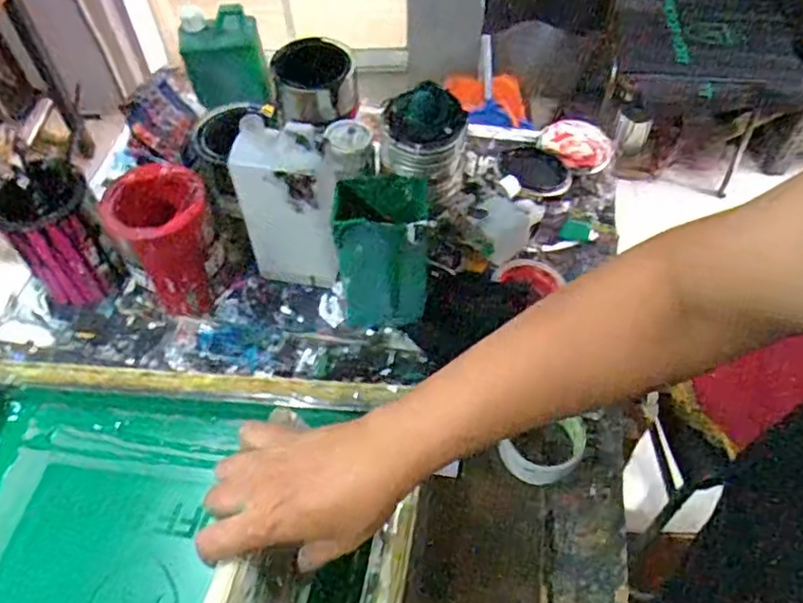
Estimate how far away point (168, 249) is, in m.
0.69
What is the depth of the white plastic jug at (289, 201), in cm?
70.7
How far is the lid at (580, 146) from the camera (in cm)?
94.3
